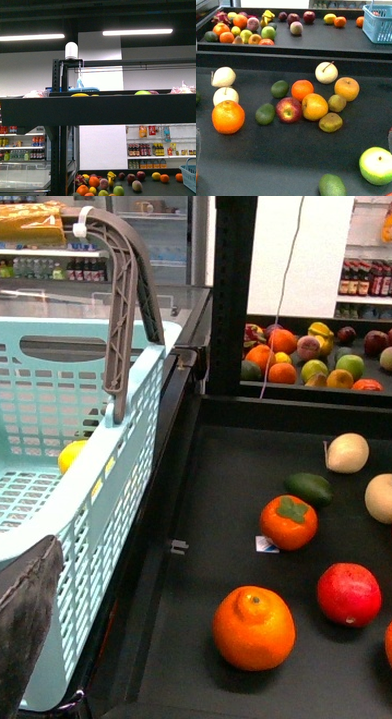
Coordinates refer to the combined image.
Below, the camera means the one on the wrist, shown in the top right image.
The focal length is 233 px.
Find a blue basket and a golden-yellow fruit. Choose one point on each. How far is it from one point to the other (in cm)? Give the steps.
Blue basket: pixel (385, 22), depth: about 122.9 cm
Golden-yellow fruit: pixel (315, 106), depth: about 71.4 cm
Difference across the image: about 61.4 cm
Depth difference = 122.9 - 71.4 = 51.5 cm
Distance = sqrt(difference across the image^2 + depth difference^2) = sqrt(61.4^2 + 51.5^2) = 80.1 cm
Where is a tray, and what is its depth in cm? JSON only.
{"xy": [262, 169], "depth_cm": 58.3}
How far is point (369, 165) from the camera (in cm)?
53.6
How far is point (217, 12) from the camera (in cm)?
161.3
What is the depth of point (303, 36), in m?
1.363
